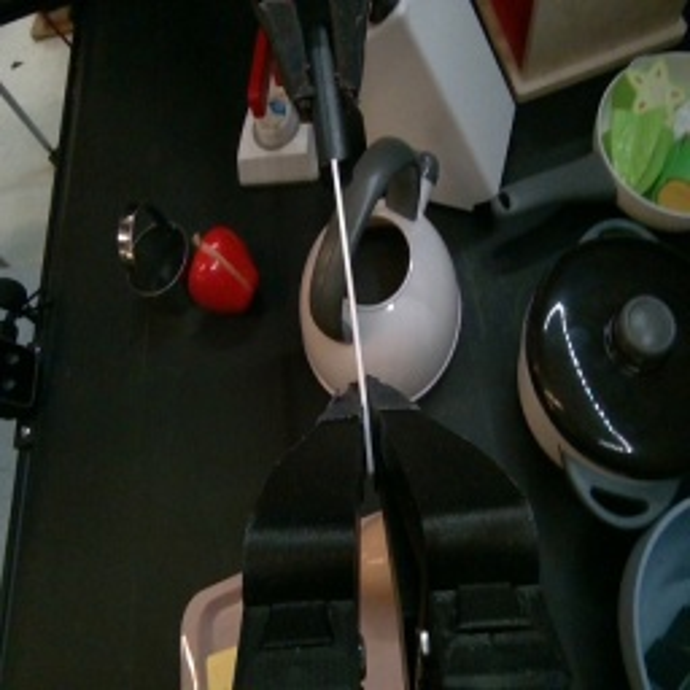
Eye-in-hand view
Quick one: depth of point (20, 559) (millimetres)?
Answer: About 309 millimetres from the camera.
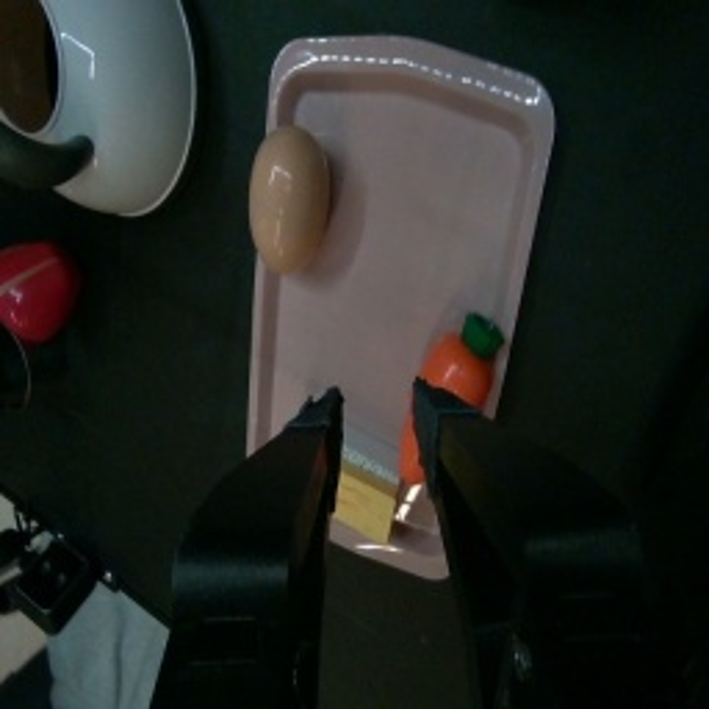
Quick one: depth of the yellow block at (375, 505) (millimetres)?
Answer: About 228 millimetres from the camera.
